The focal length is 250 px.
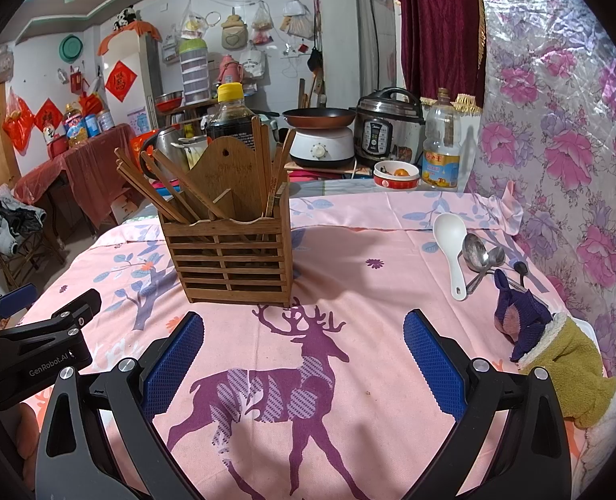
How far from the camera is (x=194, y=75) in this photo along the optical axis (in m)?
1.48

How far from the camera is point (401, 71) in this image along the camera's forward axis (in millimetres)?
868

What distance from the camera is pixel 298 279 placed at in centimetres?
33.2

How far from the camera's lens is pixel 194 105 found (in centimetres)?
160.8

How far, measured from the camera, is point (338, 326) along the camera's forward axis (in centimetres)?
26.0

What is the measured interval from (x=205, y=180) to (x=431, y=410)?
0.35 m

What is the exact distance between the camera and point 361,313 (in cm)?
26.8

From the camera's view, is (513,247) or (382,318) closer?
(382,318)

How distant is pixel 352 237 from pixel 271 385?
27.7 cm

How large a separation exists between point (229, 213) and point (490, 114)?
1.971 feet

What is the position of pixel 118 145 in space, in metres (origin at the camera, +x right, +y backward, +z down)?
(-1.481, -1.376, -0.808)

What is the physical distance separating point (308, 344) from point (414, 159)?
2.496 feet

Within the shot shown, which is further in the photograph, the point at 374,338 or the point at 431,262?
the point at 431,262

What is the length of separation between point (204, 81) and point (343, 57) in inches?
46.05

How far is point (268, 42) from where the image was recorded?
1.59m

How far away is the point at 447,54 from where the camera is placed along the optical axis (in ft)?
1.63

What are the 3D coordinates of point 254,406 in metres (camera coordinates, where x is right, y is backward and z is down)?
(-0.047, -0.185, 0.140)

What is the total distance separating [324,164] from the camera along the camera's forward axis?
2.525 ft

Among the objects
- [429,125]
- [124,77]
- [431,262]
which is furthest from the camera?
[124,77]

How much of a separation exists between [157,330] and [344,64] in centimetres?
219.8

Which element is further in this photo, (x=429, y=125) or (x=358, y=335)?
(x=429, y=125)

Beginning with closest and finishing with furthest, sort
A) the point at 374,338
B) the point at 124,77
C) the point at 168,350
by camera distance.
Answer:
1. the point at 168,350
2. the point at 374,338
3. the point at 124,77

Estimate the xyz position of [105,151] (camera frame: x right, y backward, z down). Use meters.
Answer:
(-1.475, -1.237, -0.708)
